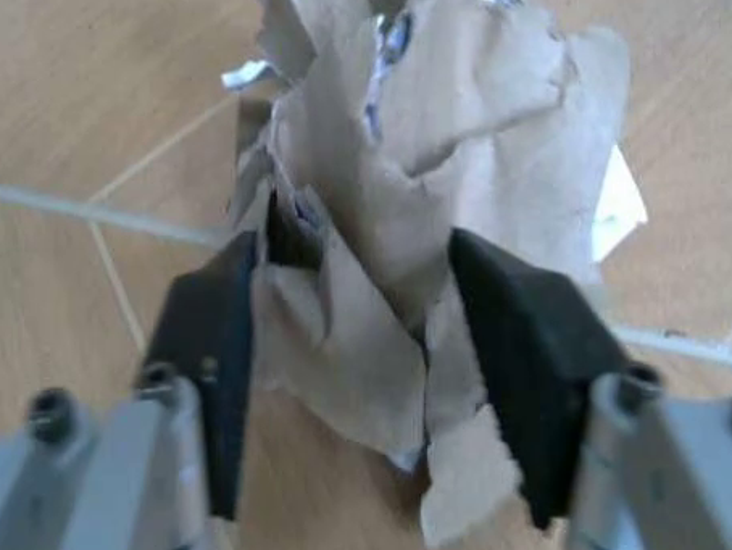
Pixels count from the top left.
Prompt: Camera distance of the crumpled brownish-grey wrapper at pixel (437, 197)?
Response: 0.136 meters.

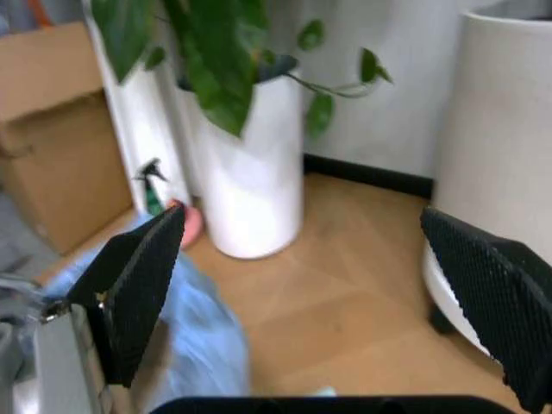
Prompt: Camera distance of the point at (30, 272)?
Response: 0.954 meters.

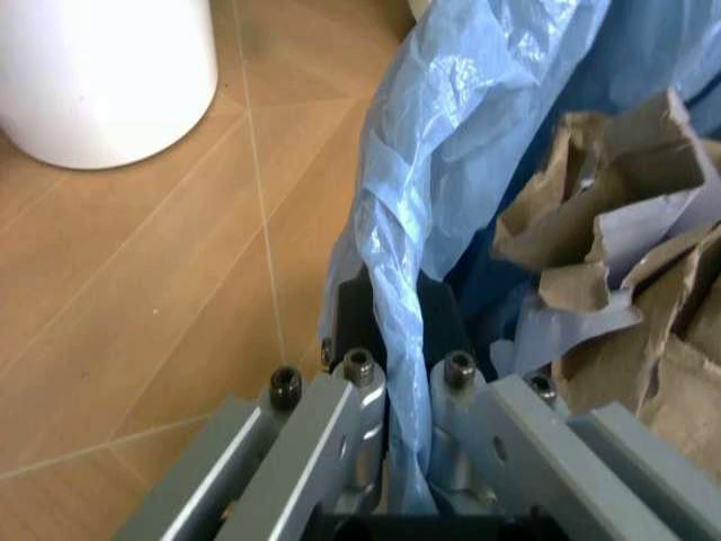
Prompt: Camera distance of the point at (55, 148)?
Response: 0.493 meters.

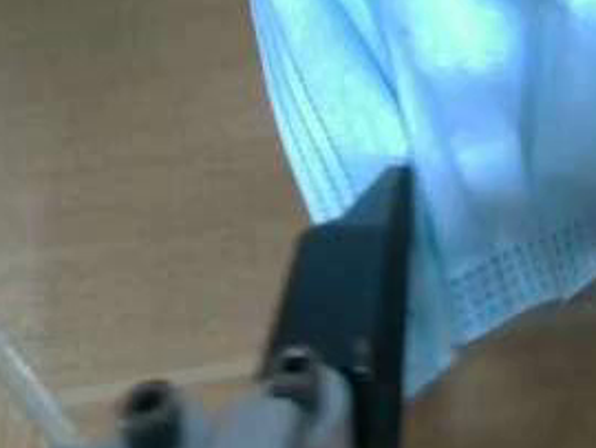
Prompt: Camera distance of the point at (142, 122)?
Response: 0.178 meters.

